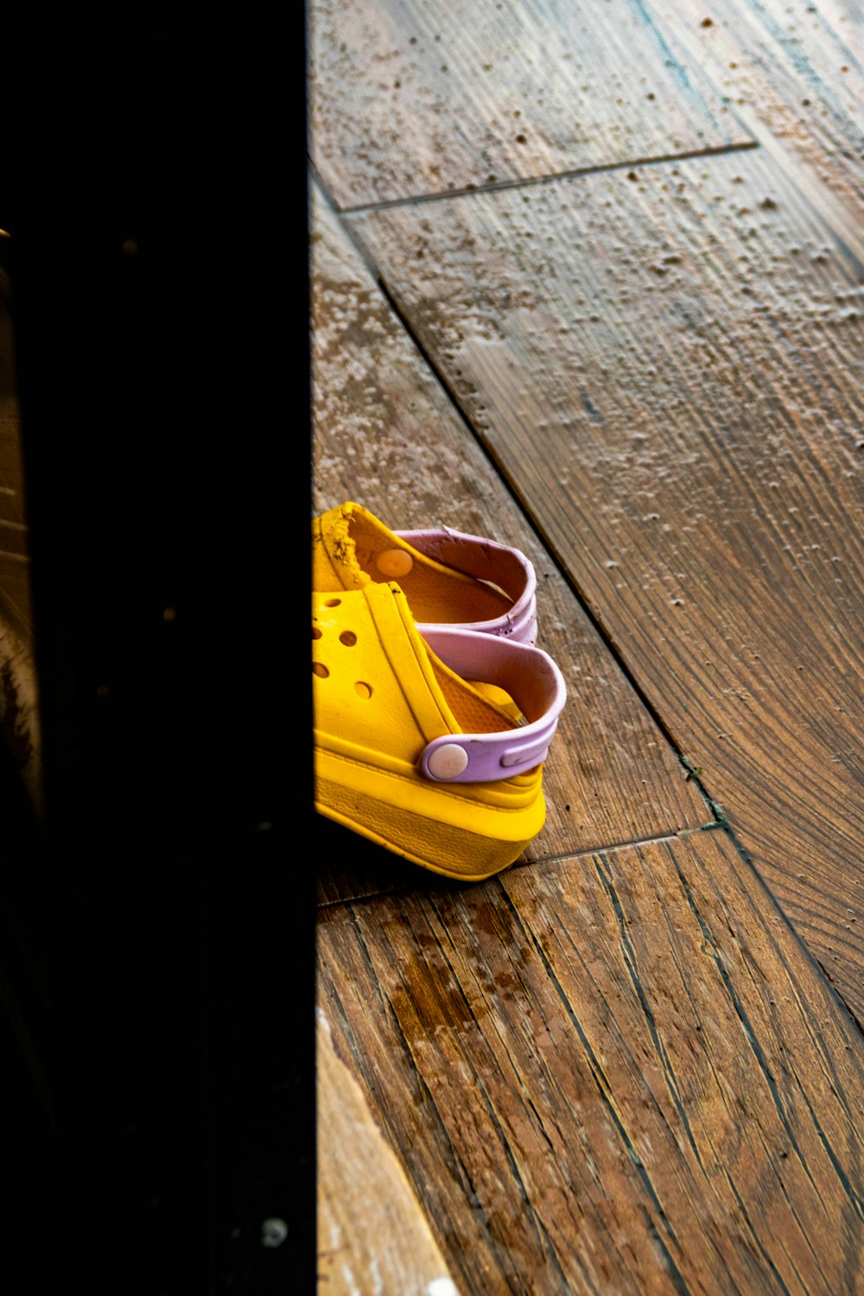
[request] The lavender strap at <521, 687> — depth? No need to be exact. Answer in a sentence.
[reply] Its depth is about 81 centimeters.
